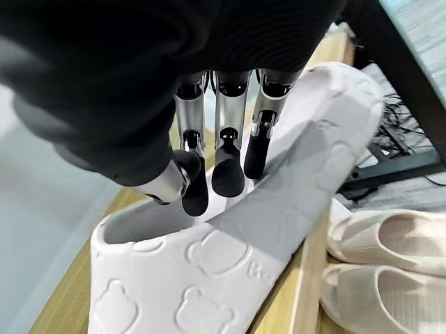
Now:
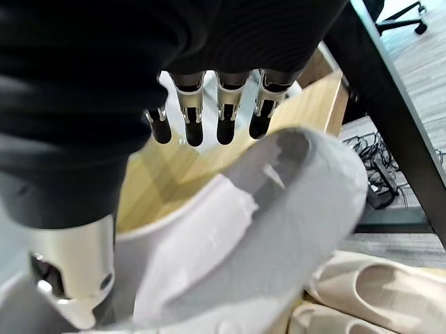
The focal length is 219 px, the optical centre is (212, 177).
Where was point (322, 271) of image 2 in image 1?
[342, 232]
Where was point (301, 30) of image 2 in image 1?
on the gripper
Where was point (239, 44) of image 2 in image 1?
on the gripper
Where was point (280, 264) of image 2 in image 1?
[314, 183]
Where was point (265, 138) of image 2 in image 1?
hidden
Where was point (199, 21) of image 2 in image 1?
on the gripper
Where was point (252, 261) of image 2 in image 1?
[290, 185]
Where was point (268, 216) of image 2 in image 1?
[297, 150]
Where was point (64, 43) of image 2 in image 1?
on the gripper
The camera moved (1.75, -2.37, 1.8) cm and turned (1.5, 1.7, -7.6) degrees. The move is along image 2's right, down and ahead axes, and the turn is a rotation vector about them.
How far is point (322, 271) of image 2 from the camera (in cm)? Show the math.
In image 1: (342, 232)
Lens distortion: small
Without the rotation = (342, 232) rotated by (-1.5, -1.7, 7.6) degrees = (326, 253)
Parallax in y = 253 - 271 = -18 px
Pixels from centre = 253 - 177 = 76 px
Depth = (focal length * move down - pixels from centre * move ahead) / parallax = (219 * (-2.37) - 76 * 1.8) / (-18) = (-519.03 - 136.8) / (-18) = -655.83 / (-18) = 36.4 cm
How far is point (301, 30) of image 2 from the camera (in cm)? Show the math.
In image 1: it moves with the camera, so can't triangulate
Estimated depth ≈ 6.6 cm
